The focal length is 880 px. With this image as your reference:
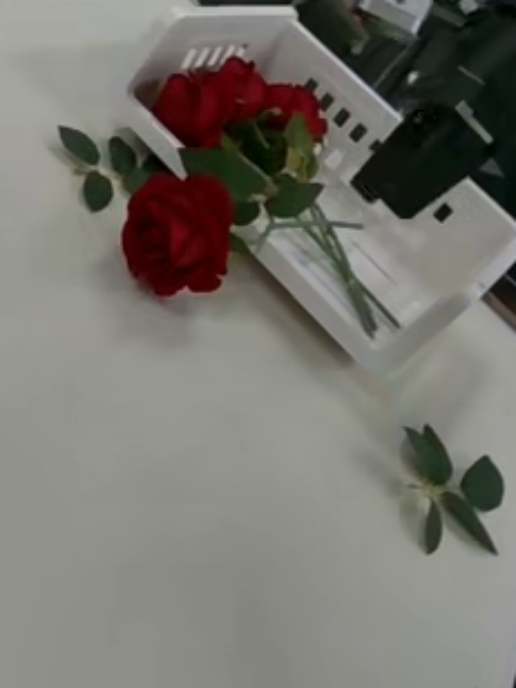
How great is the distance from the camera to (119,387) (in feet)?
1.930

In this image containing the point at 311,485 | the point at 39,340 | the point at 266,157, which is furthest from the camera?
the point at 266,157

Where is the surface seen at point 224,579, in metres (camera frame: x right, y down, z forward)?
(-0.021, 0.137, 0.542)

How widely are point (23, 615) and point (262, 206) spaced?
0.474m

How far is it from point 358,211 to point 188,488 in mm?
469

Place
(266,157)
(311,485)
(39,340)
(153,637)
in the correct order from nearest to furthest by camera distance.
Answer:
(153,637) → (39,340) → (311,485) → (266,157)

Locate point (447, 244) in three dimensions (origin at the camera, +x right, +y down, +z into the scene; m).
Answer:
(0.195, -0.105, 0.923)

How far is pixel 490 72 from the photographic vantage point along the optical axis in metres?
0.495

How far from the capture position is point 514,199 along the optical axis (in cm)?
143.0

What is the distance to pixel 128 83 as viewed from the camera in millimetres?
758

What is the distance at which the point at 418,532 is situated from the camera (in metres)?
0.683

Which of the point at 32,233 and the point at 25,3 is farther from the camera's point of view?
the point at 25,3

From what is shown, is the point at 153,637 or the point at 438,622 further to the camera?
the point at 438,622

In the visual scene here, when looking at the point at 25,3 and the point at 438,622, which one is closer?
the point at 438,622

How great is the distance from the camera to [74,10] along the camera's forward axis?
2.996 feet

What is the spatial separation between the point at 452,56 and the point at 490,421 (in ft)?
1.423

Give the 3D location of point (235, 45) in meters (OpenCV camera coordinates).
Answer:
(-0.022, -0.308, 0.876)

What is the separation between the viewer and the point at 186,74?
0.803 m

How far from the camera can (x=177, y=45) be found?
78.3cm

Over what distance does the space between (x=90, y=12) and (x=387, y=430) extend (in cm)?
55.8

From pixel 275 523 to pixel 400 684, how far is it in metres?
0.119

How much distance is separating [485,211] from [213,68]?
1.030ft

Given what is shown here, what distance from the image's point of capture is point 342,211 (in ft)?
3.096
